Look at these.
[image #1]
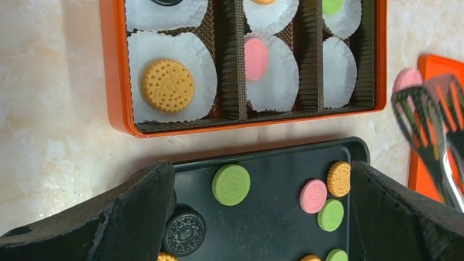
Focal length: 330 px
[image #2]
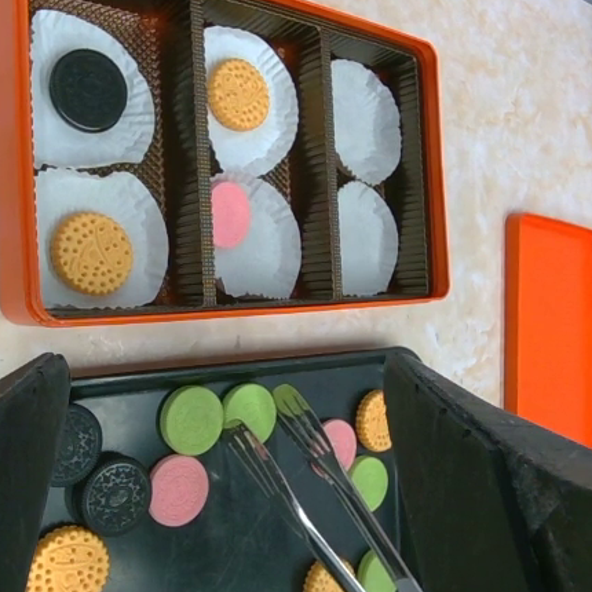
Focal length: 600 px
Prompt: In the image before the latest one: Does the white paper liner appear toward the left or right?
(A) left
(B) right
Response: A

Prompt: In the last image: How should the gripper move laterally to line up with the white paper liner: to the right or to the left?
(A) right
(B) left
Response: B

